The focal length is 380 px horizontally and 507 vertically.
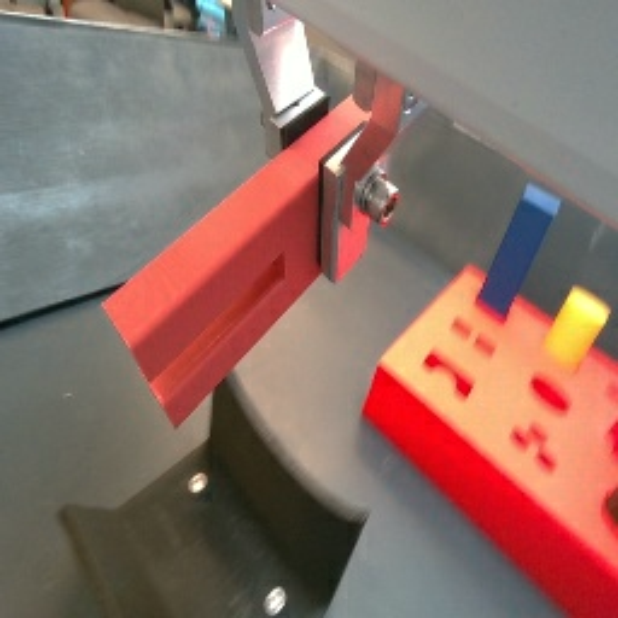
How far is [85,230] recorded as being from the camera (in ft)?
1.159

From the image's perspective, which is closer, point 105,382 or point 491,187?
point 105,382

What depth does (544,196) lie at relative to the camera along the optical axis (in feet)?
1.217

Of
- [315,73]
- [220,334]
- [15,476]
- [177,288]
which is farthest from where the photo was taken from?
[315,73]

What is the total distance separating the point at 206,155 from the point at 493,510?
0.403 meters

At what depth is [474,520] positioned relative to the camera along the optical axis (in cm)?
29.4

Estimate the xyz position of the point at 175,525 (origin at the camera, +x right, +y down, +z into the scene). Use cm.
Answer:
(-8.0, 10.2, 23.5)

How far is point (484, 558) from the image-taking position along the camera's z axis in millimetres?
279

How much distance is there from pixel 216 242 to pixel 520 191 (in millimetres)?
513

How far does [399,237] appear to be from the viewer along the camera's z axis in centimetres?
60.4

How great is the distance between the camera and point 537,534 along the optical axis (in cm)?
26.4

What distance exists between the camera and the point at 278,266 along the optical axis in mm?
137

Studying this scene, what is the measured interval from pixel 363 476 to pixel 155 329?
0.237 meters

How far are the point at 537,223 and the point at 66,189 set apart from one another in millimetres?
450

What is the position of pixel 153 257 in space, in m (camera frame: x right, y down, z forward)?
(-0.155, -0.041, 0.392)

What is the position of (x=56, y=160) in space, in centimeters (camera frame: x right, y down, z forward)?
(-22.7, -10.3, 34.6)

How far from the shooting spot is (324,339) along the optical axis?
0.400m

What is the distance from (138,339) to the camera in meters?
0.100

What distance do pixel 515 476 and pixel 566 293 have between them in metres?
0.301

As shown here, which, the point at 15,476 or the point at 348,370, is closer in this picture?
the point at 15,476

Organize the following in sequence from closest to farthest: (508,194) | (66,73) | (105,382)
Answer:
(105,382) < (66,73) < (508,194)

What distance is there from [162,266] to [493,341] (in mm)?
356
